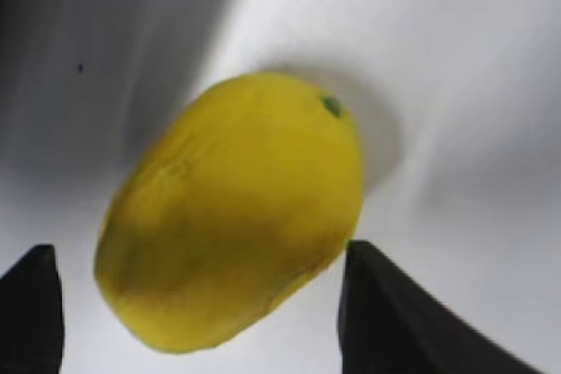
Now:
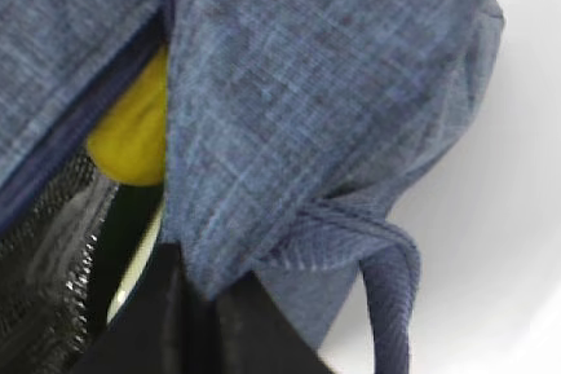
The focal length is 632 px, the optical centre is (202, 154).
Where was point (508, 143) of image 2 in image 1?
out of view
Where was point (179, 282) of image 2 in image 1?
on the gripper
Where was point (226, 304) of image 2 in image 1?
on the gripper
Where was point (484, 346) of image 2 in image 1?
out of view
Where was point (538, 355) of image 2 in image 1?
out of view
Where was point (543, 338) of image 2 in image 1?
out of view
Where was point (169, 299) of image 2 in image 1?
on the gripper
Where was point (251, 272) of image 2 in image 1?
on the gripper
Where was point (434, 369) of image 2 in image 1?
out of view
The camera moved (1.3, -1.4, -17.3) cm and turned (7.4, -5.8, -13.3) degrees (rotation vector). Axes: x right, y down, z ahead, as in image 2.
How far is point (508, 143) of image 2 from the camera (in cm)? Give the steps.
In image 1: out of view, so can't triangulate
Depth by eye: about 26.1 cm
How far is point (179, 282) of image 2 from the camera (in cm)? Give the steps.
In image 1: it moves with the camera, so can't triangulate
Depth by eye: about 10.0 cm
